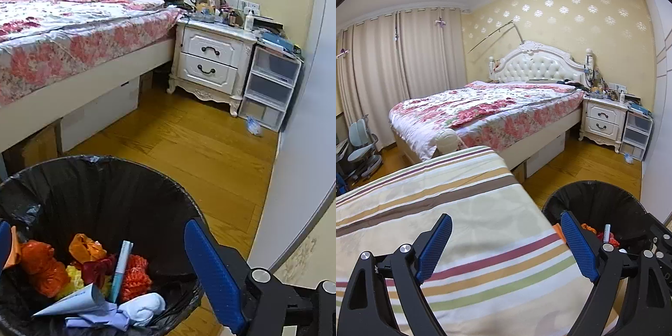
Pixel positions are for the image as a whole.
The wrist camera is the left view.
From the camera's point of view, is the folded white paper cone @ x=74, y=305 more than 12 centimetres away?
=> Yes
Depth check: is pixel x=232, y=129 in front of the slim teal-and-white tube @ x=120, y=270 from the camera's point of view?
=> No
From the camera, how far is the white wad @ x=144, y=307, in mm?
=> That's 289 millimetres.
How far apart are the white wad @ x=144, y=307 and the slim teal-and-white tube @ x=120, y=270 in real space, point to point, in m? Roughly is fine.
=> Close to 0.06 metres.
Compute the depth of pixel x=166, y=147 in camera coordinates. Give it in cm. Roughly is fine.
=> Roughly 141 centimetres.
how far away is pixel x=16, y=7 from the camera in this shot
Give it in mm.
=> It's about 1279 millimetres away.
